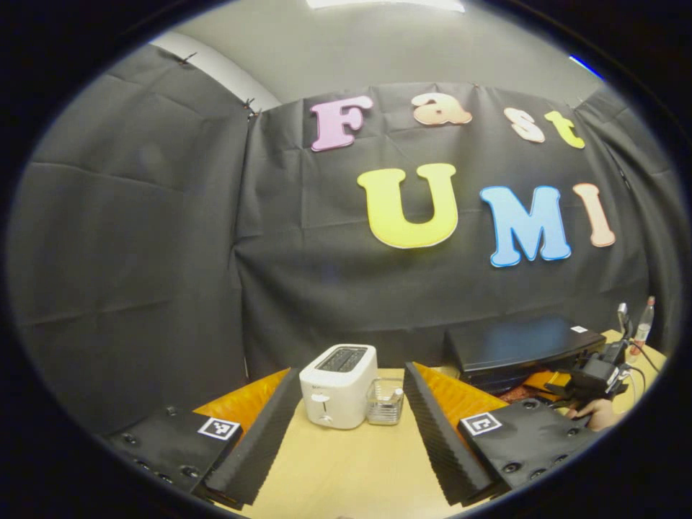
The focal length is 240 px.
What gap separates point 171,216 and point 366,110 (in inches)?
37.37

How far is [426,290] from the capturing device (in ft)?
2.378

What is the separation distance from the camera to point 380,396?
0.425m

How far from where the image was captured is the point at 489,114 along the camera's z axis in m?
0.690

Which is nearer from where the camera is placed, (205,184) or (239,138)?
(205,184)

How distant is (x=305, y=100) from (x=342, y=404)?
143.3cm

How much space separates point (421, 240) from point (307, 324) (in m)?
0.527

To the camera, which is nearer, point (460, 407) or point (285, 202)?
point (460, 407)

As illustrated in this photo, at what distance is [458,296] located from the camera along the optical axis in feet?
2.292

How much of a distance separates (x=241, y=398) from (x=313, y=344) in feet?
2.544

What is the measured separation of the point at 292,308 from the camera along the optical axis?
0.818 meters

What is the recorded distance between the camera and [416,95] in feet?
2.610

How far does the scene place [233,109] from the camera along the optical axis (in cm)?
90.6

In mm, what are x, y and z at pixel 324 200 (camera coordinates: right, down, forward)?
(-79, -250, 837)

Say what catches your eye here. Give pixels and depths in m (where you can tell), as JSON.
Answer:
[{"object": "electric oven", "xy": [522, 346], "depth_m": 0.339}, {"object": "table", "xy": [352, 468]}]

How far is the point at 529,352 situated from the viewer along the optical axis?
305 millimetres

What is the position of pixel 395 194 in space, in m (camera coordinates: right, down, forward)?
(0.174, -0.259, 0.773)

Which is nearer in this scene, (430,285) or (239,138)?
(430,285)
